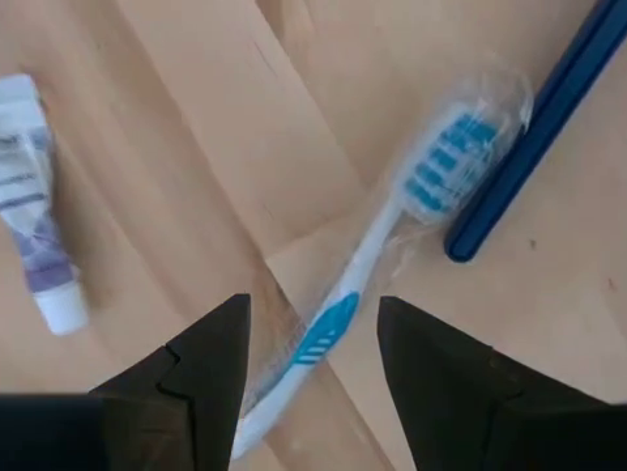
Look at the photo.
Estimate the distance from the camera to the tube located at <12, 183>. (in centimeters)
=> Close to 14.9 centimeters.
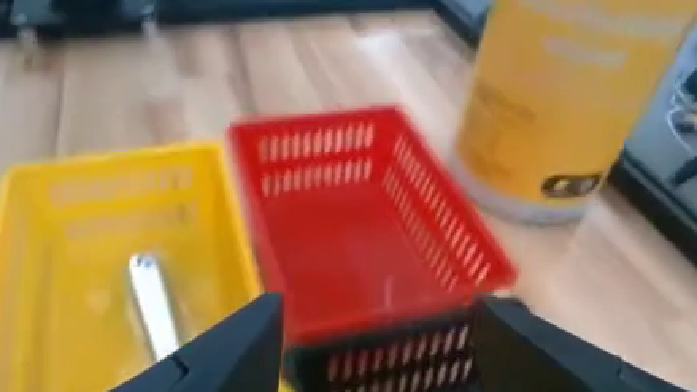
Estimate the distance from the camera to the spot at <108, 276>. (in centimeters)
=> Close to 28.6 centimeters.
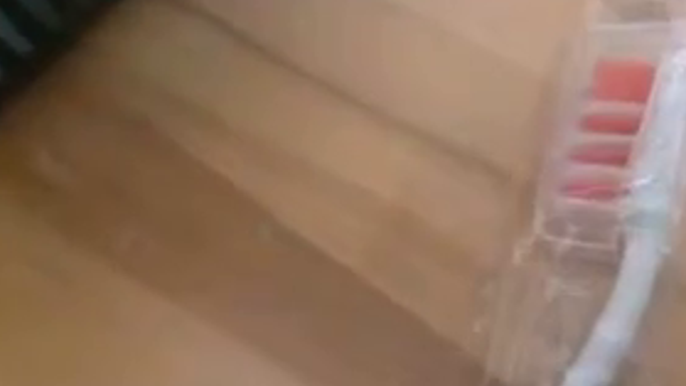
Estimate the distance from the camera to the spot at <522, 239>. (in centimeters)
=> Close to 11.9 centimeters.
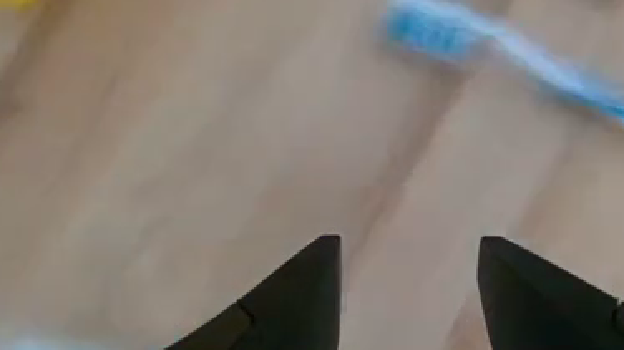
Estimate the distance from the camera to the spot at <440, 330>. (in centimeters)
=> Close to 20.2 centimeters.
